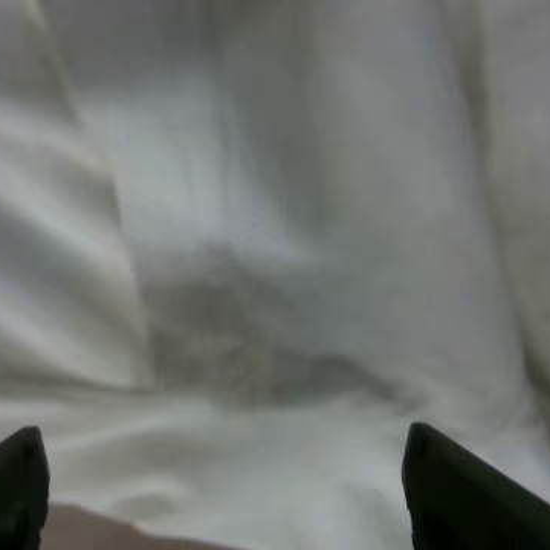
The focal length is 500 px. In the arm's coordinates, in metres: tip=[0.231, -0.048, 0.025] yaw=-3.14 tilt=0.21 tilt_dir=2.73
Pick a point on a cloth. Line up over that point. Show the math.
Cloth: pixel (202, 231)
Where the gripper would land: (200, 344)
Error right in the image ~ 0.001 m
Error up in the image ~ 0.032 m
Image right, in the arm's axes = (cos(yaw), sin(yaw)) = (cos(-3.14), sin(-3.14)) = (-1.000, -0.002)
Image up, in the arm's axes = (-sin(yaw), cos(yaw)) = (0.002, -1.000)
Move = error right * image right + error up * image up = 0.001 * (-1.000, -0.002) + 0.032 * (0.002, -1.000) = (-0.001, -0.032) m
New position = tip + move = (0.231, -0.048) + (-0.001, -0.032) = (0.230, -0.080) m
Distance to move = sqrt((-0.001)**2 + (-0.032)**2) = 0.032 m
Lined up to begin with (within 0.02 m)? 0.032 >= 0.02, so no
